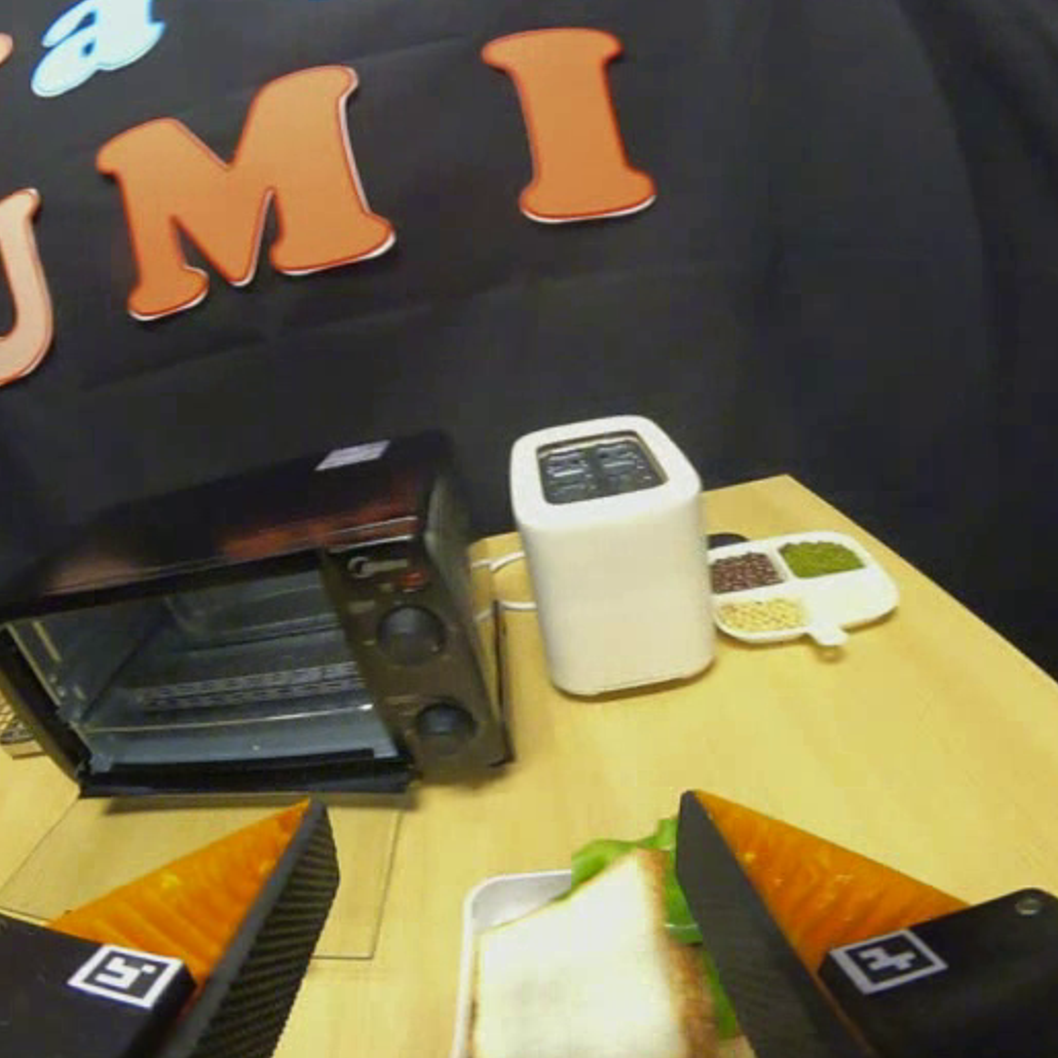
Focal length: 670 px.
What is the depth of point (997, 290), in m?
0.646
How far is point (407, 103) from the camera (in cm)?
60.1
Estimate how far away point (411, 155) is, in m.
0.629
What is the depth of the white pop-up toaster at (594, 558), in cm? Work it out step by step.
True span: about 11.3 cm
Edge pixels: (526, 570), (706, 540)
Span in pixels = sqrt((706 - 526)^2 + (570 - 540)^2) = 182 px
Distance from the camera = focal length * true span / span in pixels = 670 * 11.3 / 182 = 41.6 cm
